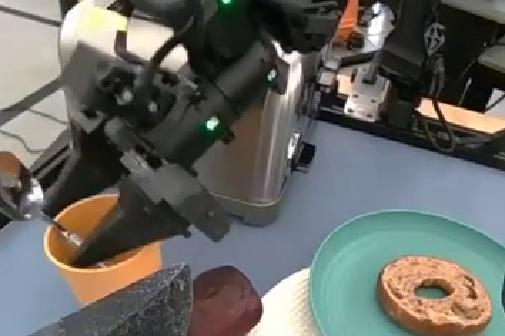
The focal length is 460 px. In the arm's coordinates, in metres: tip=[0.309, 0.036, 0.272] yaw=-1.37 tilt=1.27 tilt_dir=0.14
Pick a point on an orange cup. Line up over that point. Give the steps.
Orange cup: pixel (96, 282)
Going straight down, the gripper lands: below the image
Offset right in the image ~ -0.131 m
Offset up in the image ~ 0.148 m
Image right, in the arm's axes = (cos(yaw), sin(yaw)) = (cos(-1.37), sin(-1.37)) = (0.199, -0.980)
Image up, in the arm's axes = (-sin(yaw), cos(yaw)) = (0.980, 0.199)
Move = offset right * image right + offset up * image up = -0.131 * (0.199, -0.980) + 0.148 * (0.980, 0.199) = (0.119, 0.158) m
Target = tip + move = (0.309, 0.036) + (0.119, 0.158) = (0.428, 0.194) m
Length of the move = sqrt(0.119**2 + 0.158**2) = 0.198 m
Lined up before the move (within 0.02 m)? 0.198 >= 0.02, so no
